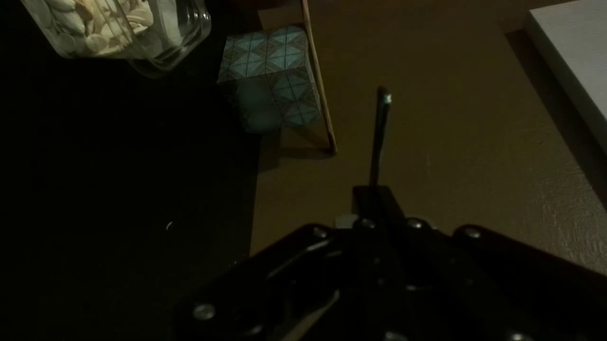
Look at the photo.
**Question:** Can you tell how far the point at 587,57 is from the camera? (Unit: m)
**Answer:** 0.584

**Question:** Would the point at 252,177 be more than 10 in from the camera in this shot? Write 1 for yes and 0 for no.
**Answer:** 1

